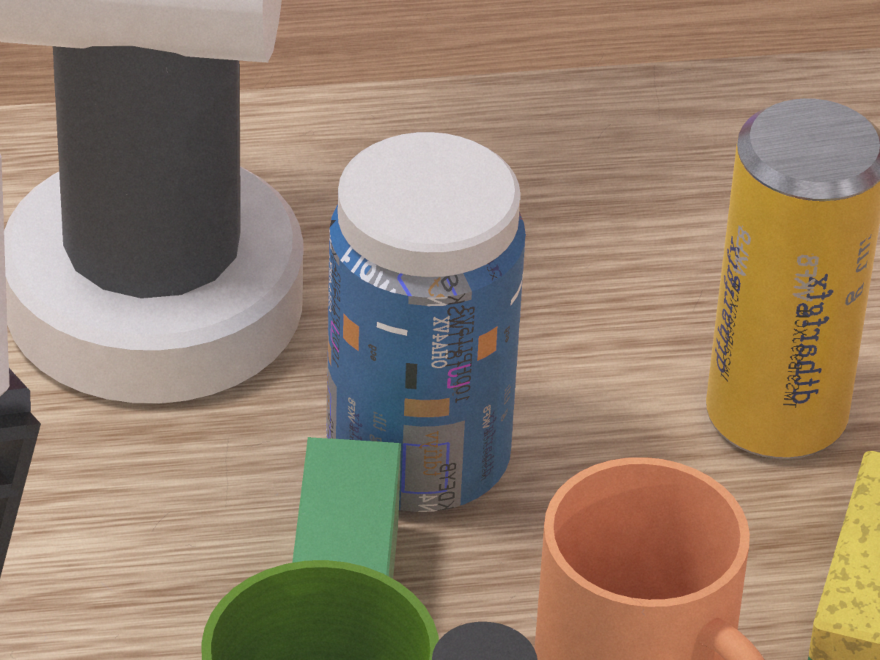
The picture puts the can seen at [795, 277] at a depth of 1.2 m.
The z-distance from the camera to the jar seen at [427, 312] is 1.2 m.
From where the picture was taken, the point at [773, 301] is about 1.2 m away.
The distance separating the point at [826, 457] and the jar seen at [427, 312] is roughly 0.2 m.
The camera's distance to the point at [284, 128] comes out to 1.4 m.
The camera depth at the point at [477, 152] is 1.2 m.
The point at [102, 332] lies at roughly 1.3 m from the camera.
